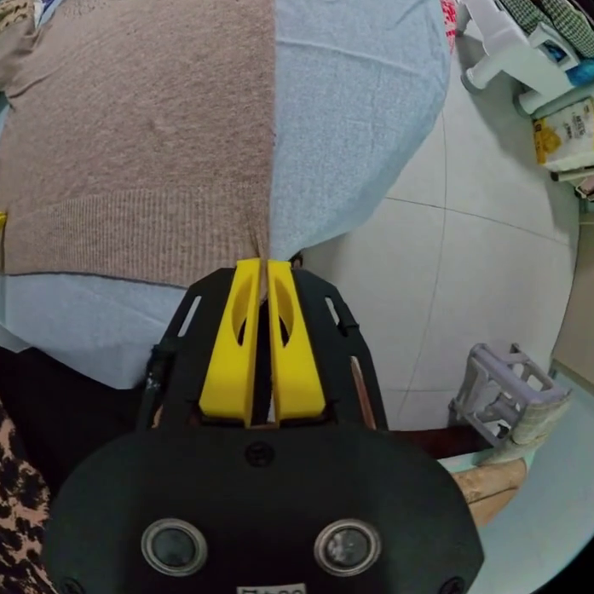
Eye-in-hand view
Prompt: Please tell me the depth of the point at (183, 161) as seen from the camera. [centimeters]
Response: 14.5 centimeters from the camera.

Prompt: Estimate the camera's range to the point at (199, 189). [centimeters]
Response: About 15.1 centimeters.

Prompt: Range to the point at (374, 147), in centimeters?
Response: I'd say 14.3 centimeters.

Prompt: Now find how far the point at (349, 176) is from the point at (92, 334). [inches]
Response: About 11.5 inches.

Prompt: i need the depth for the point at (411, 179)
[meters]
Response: The depth is 0.798 meters.

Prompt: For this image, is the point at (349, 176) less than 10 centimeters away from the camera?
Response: no

